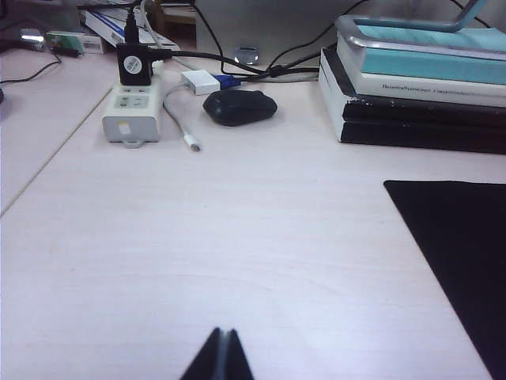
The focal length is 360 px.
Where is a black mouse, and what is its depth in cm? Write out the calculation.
Position in the image: (239, 107)
Edges: (203, 107), (277, 107)
Apparent span = 277 - 203 = 74 px
Physical span ≈ 9.6 cm
Depth = focal length * physical span / apparent span = 360 * 9.6 / 74 = 46.7 cm
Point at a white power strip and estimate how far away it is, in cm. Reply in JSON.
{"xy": [133, 111], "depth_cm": 38.4}
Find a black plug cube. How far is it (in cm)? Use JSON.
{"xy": [135, 66], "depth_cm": 42.8}
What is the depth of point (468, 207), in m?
0.351
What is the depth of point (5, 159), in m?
0.356
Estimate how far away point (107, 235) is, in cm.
28.5
